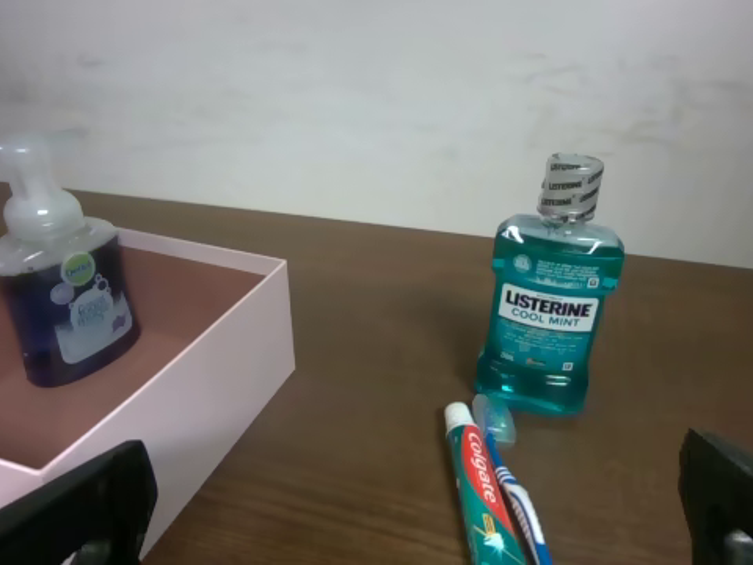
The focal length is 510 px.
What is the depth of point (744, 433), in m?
0.348
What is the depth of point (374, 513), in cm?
28.5
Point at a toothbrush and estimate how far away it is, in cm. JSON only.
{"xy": [515, 492], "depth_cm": 28.0}
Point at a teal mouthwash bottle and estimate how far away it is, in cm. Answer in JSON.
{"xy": [560, 253], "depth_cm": 29.8}
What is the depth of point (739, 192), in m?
0.546
